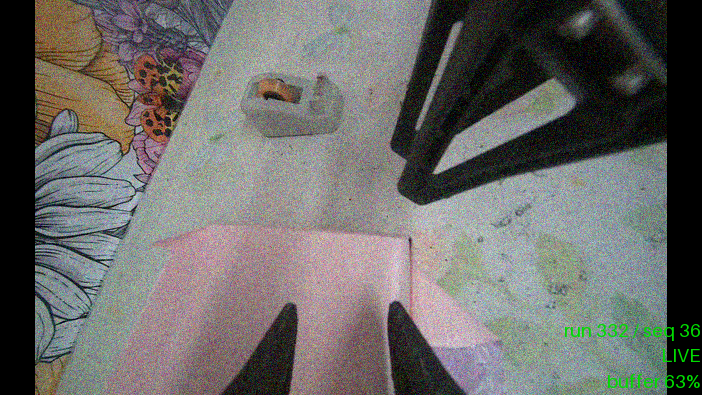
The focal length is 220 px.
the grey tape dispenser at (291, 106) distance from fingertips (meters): 0.224
